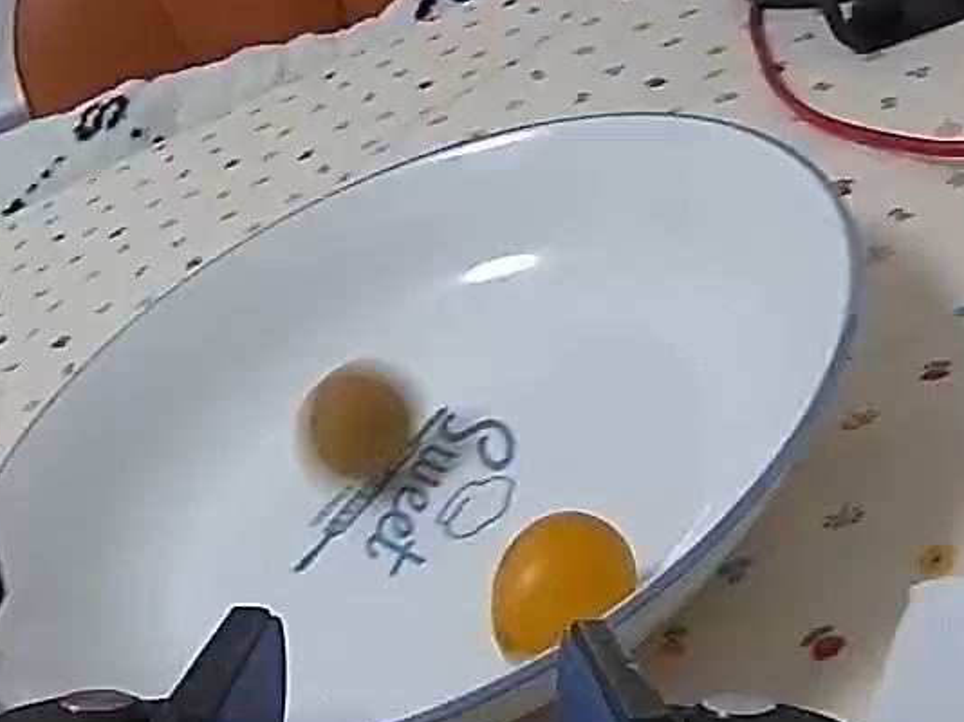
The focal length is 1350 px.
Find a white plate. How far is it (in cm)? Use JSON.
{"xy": [621, 307], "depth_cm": 31.6}
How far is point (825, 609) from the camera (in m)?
0.227
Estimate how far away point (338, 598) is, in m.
0.283
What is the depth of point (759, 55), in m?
0.423
